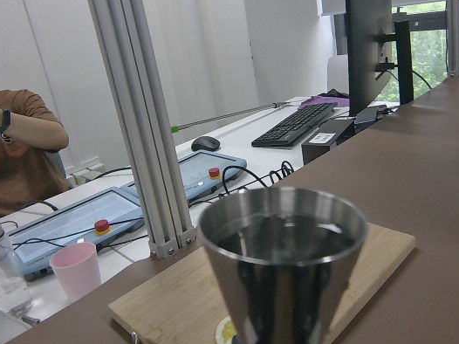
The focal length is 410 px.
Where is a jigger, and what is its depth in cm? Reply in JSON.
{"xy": [284, 245], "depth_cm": 12.4}
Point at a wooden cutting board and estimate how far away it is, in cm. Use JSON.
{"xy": [177, 309], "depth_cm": 46.9}
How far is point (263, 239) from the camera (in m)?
0.13
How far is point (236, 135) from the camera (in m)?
1.47
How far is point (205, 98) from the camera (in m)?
2.79
